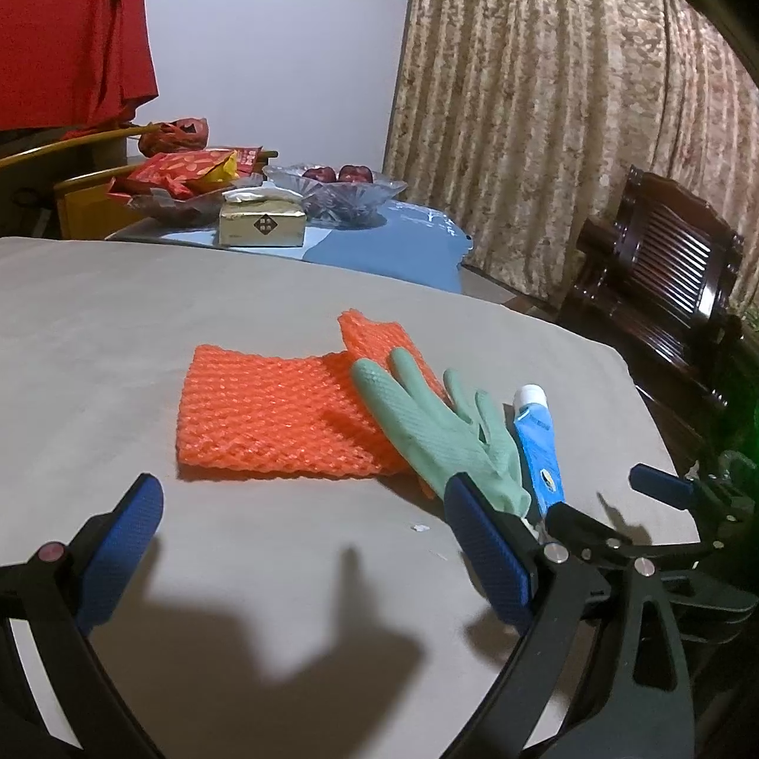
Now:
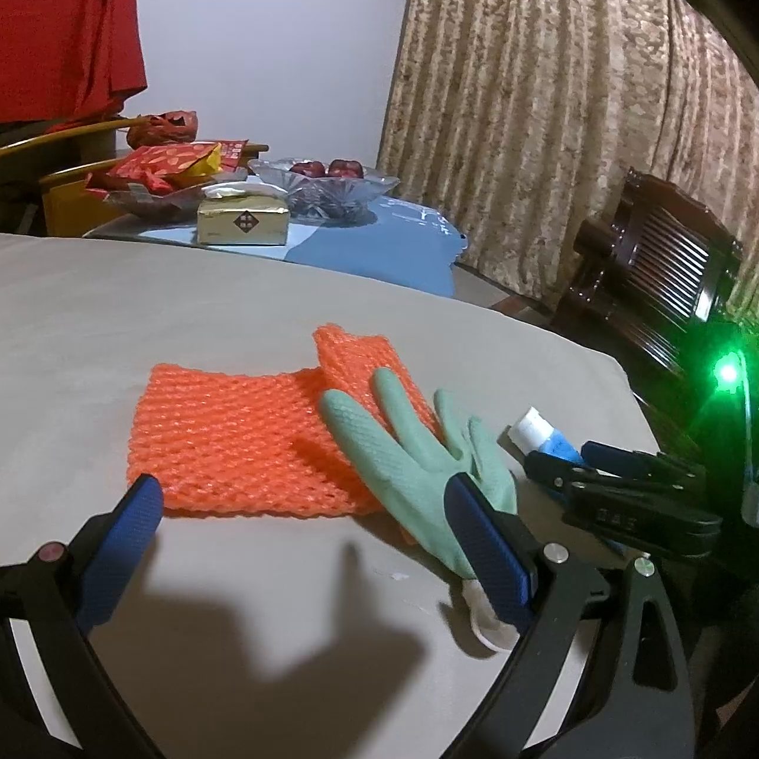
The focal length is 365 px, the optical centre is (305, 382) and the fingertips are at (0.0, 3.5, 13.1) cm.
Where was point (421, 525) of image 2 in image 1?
[440, 478]
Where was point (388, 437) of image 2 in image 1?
[409, 399]
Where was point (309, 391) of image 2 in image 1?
[336, 371]
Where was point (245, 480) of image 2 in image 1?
[284, 443]
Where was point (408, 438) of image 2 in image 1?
[425, 403]
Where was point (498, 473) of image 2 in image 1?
[503, 439]
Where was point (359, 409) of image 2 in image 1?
[385, 374]
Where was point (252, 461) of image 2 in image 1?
[290, 427]
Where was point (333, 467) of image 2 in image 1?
[360, 434]
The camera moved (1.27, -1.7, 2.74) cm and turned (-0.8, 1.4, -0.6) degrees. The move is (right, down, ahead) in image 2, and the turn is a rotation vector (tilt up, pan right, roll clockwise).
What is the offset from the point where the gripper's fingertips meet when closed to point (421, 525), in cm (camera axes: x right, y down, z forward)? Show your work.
Same point in image 1: (440, 478)
Lens distortion: too large to triangulate
Depth by eye ≈ 15.2 cm
Right of the camera ≈ 5.3 cm
Down from the camera ≈ 6.6 cm
Offset = (right, down, depth) − fingertips = (5.3, 6.6, 15.2) − (0.0, 3.5, 13.1) = (5.3, 3.1, 2.1) cm
Between the fingers? no
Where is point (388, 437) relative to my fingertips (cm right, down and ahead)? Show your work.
Same point in image 1: (409, 399)
Lens distortion: small
Without the rotation = (409, 399) rotated by (0.8, -1.4, 0.6) degrees = (399, 395)
Parallax in y = 395 − 437 = -42 px
Pixels from centre = 395 − 382 = 13 px
Depth = (focal length × move down − pixels from centre × move ahead) ÷ parallax = (365 × (-1.7) − 13 × 2.74) ÷ (-42) = (-620.5 − 35.62) ÷ (-42) = -656.12 ÷ (-42) = 15.6 cm
Right of the camera = (x − centre x) × depth ÷ focal length = (388 − 305) × 15.6 ÷ 365 = 3.5 cm
Down from the camera = (y − centre y) × depth ÷ focal length = (437 − 382) × 15.6 ÷ 365 = 2.4 cm
Offset = (right, down, depth) − fingertips = (3.5, 2.4, 15.6) − (0.0, 3.5, 13.1) = (3.5, -1.1, 2.5) cm
Between the fingers? no
